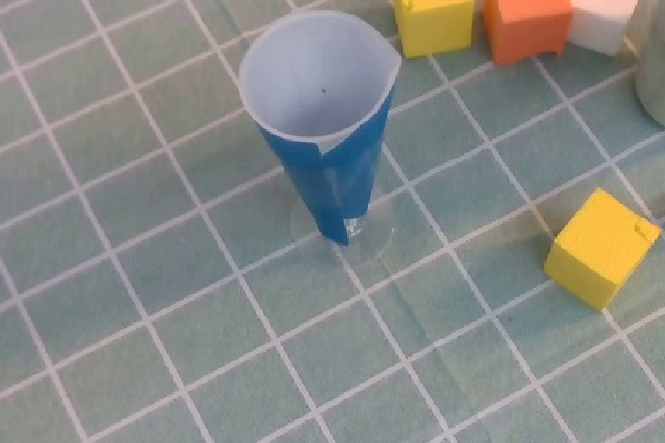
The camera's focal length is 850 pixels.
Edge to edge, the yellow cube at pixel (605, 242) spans 1.4 inches.
